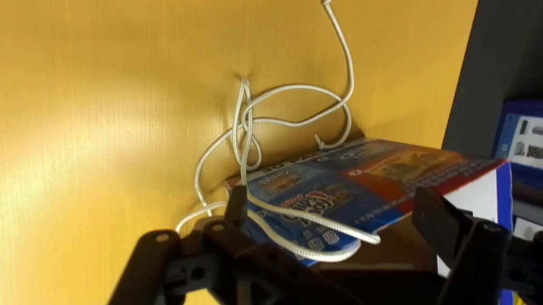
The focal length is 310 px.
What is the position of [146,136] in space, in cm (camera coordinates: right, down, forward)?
(-16.6, -2.4, 40.8)

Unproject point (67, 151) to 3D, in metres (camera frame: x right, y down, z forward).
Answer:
(-0.255, -0.003, 0.387)

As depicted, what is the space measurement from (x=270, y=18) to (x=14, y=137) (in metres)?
0.349

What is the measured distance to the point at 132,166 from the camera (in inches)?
16.14

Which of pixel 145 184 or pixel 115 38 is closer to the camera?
pixel 115 38

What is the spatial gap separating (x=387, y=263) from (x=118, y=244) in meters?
0.373

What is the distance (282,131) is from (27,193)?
33.4cm

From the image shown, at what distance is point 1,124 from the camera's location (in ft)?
1.190

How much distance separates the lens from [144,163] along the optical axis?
413 millimetres

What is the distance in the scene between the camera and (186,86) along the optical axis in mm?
410

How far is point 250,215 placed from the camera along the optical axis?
12.94 inches

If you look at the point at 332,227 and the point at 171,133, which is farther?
the point at 171,133

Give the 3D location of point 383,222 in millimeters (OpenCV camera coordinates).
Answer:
(94, 58, 263)

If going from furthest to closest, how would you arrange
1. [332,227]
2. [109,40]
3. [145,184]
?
[145,184] > [109,40] > [332,227]

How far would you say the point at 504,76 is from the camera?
1.805 m

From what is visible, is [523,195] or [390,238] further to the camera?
[523,195]

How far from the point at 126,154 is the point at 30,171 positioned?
0.361ft

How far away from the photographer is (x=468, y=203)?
12.42 inches

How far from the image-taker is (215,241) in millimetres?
108

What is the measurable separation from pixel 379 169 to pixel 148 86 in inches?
11.81

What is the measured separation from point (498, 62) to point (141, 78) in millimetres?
2039

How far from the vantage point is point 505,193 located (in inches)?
11.30

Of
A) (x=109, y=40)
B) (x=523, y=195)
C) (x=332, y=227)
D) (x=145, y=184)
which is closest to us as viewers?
(x=332, y=227)
